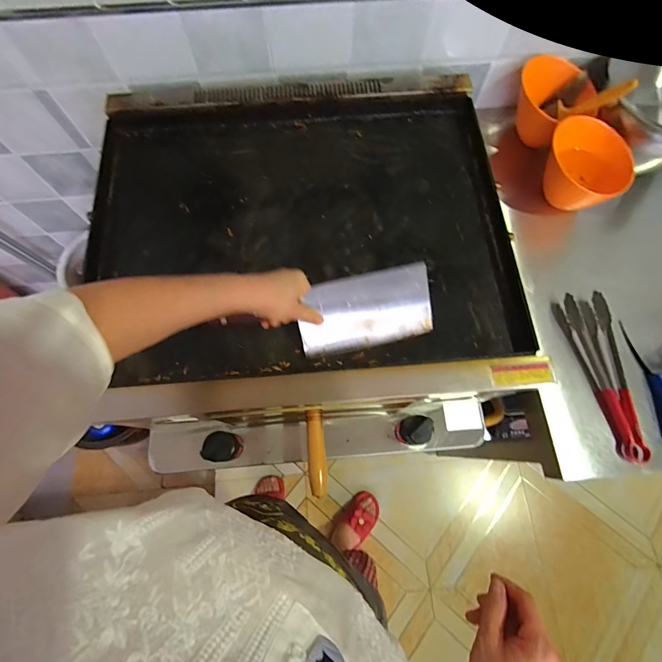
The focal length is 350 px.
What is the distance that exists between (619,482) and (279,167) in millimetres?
1455

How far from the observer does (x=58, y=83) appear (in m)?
0.69

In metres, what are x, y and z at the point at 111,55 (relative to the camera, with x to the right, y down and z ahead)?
(-0.399, -0.502, 0.646)

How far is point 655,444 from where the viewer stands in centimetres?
57.8

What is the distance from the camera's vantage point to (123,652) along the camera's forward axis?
165mm

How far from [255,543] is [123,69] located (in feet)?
2.75

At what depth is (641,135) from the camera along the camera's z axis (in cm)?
67.9

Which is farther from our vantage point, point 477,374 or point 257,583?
point 477,374

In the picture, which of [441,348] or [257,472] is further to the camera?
[257,472]

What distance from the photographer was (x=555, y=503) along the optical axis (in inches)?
48.93

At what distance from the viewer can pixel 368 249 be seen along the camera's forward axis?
578 millimetres

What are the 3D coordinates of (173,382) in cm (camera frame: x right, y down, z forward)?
(-22.1, 7.2, 49.8)

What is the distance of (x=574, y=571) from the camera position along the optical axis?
1185mm

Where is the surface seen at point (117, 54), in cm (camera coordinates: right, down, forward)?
(-38.9, -50.4, 64.7)

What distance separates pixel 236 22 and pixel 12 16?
13.88 inches

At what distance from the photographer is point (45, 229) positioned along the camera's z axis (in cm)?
107.3

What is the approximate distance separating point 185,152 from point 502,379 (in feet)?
2.09

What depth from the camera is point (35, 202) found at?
38.05 inches

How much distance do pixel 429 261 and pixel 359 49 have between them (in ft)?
1.50

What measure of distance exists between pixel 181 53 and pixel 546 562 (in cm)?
173.2

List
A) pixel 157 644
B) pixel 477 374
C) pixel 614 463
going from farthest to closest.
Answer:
pixel 614 463, pixel 477 374, pixel 157 644

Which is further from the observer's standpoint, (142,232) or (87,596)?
(142,232)

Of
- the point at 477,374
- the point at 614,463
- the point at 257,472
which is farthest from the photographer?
the point at 257,472
